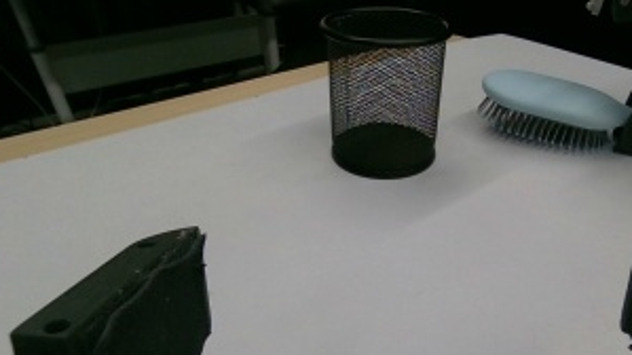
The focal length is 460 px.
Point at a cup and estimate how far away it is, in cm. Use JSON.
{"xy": [385, 41], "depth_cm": 27.8}
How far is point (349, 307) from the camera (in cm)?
24.3
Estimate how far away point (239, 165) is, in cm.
35.2
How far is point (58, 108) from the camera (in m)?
1.407
